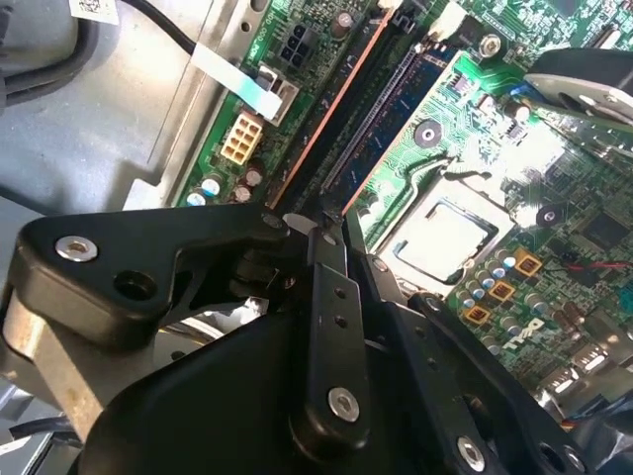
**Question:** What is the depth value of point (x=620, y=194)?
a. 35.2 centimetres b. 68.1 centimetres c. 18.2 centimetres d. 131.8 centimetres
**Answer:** c.

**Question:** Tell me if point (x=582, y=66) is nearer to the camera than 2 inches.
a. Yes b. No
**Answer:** b.

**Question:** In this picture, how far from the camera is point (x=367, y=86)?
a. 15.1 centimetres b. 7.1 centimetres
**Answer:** a.

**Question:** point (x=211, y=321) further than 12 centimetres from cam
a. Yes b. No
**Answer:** a.

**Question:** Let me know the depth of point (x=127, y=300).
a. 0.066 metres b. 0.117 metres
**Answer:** a.

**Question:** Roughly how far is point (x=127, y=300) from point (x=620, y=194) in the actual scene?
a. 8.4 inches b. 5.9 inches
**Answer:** a.

